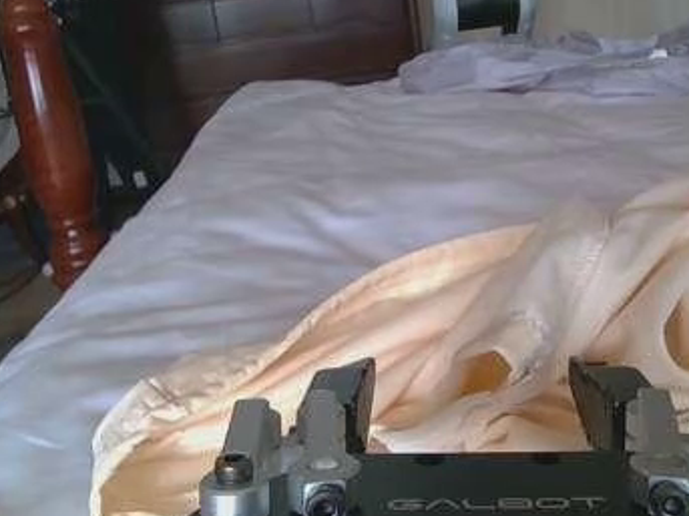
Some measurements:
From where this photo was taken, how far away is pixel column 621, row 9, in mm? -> 3455
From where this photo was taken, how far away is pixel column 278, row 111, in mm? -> 1283
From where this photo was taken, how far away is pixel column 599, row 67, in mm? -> 1108
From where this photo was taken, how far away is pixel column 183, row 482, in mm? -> 298
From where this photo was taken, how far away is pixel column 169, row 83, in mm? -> 3034
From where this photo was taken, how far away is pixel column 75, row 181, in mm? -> 1246
